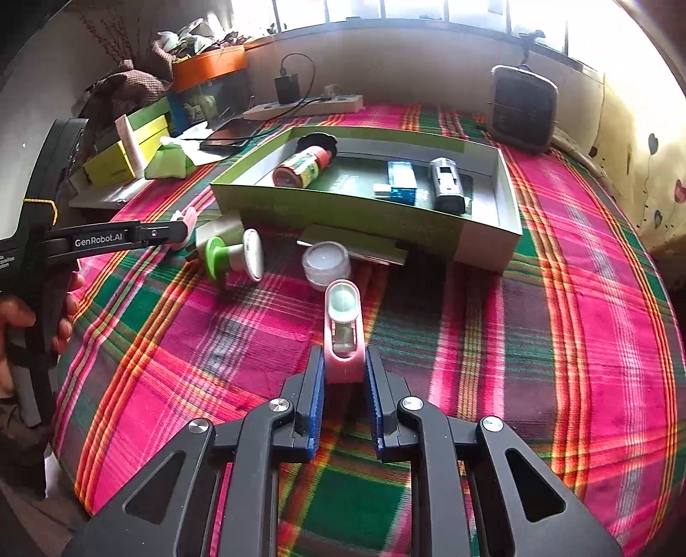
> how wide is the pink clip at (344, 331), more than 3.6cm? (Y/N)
N
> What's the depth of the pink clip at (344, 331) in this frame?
11.7cm
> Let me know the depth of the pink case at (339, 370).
10.8cm
